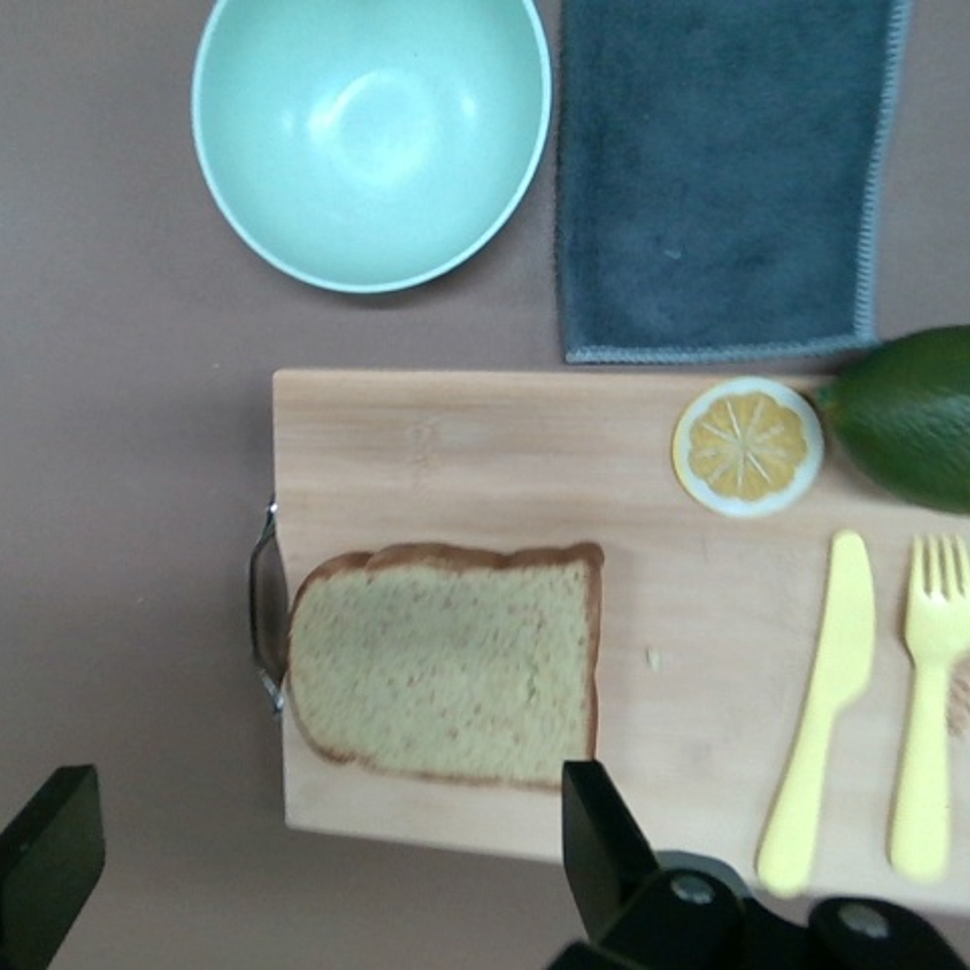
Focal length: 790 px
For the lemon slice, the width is 5.8cm.
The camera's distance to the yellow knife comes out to 33.3cm.
